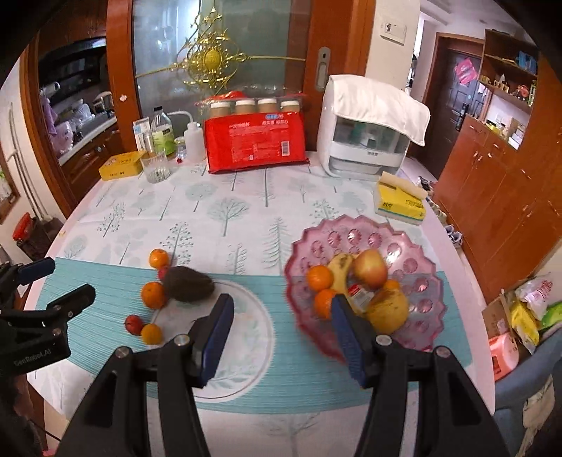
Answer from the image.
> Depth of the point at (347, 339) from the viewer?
0.09 m
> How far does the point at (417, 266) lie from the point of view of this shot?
0.34 m
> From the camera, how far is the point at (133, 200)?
0.49 m
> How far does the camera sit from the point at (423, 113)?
0.42 m
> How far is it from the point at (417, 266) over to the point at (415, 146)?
3.26 m
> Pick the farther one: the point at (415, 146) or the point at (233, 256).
The point at (415, 146)
